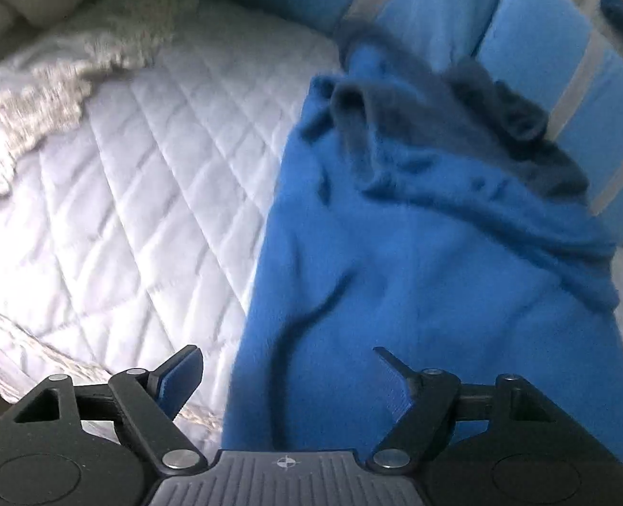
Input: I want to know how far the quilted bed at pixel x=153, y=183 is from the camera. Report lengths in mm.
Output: 216
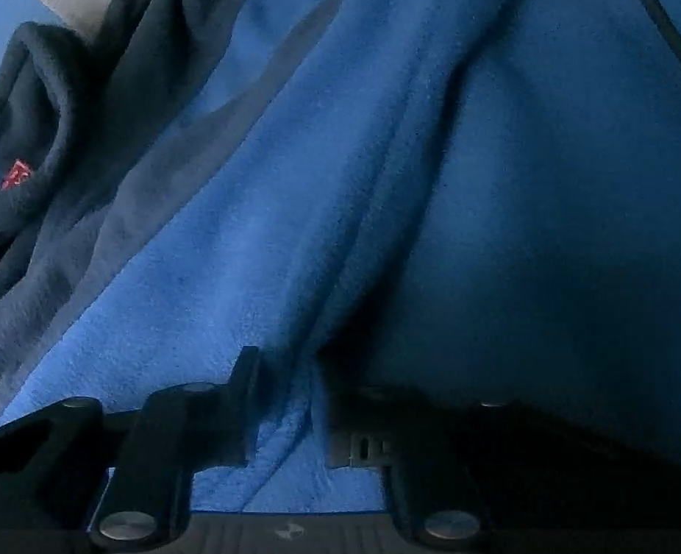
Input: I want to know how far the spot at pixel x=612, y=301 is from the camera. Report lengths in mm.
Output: 120
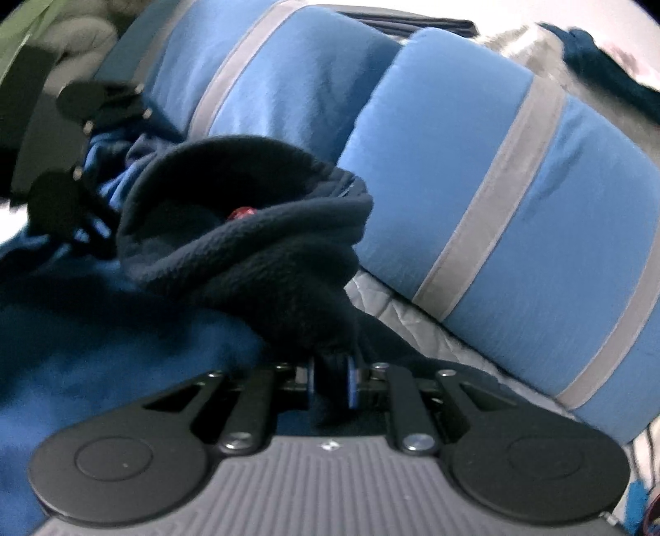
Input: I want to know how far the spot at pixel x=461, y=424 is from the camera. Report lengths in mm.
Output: 63
